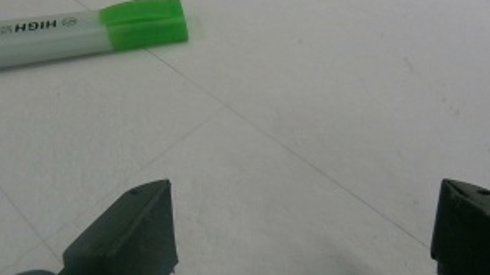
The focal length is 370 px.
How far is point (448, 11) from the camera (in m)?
0.222
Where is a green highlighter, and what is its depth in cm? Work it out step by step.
Location: (56, 34)
Edges: (53, 16), (59, 58)
Size in pixels = √((59 - 53)² + (58 - 16)²) = 42 px
True size ≈ 2.1 cm
Distance = focal length × true size / size in pixels = 370 × 2.1 / 42 = 18.5 cm
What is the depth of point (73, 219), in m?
0.140
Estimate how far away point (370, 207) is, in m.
0.147
